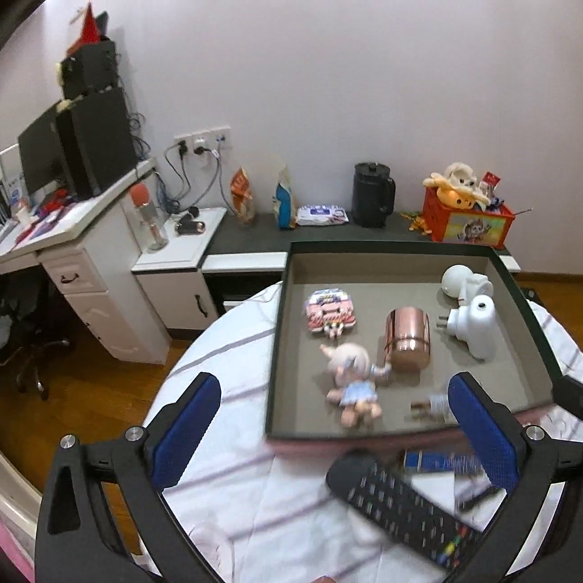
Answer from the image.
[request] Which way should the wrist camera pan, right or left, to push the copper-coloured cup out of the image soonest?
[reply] Left.
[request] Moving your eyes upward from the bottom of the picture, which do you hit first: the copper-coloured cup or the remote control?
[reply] The remote control.
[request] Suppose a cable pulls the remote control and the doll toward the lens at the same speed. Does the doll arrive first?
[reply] No.
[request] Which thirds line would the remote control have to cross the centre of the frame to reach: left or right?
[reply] Left.
